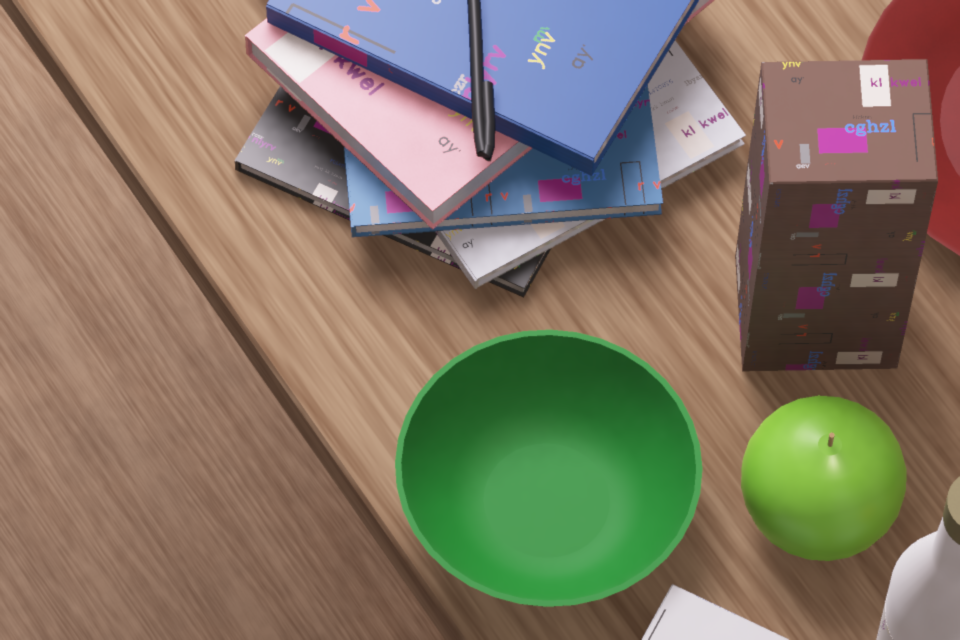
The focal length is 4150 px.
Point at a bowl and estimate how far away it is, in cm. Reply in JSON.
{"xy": [548, 468], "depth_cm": 201.1}
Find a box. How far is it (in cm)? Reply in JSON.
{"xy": [834, 213], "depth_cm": 190.2}
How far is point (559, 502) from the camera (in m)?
2.003
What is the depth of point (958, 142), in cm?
209.9
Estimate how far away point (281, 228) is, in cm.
207.6
